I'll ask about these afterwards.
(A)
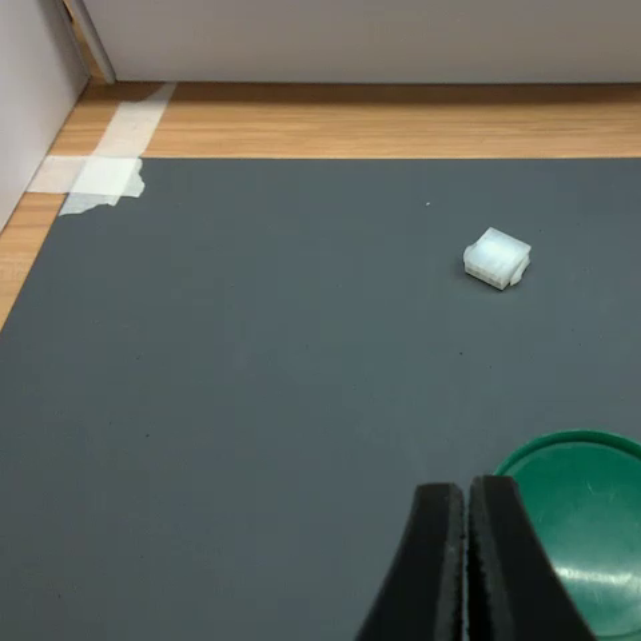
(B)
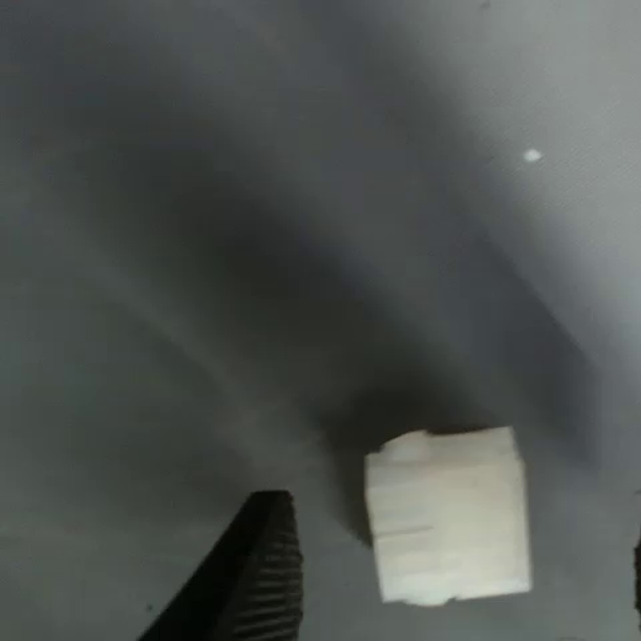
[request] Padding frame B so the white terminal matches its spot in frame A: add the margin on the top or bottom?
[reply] bottom
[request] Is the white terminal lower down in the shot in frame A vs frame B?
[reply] no
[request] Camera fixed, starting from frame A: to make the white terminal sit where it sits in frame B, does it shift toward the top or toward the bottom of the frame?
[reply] toward the bottom
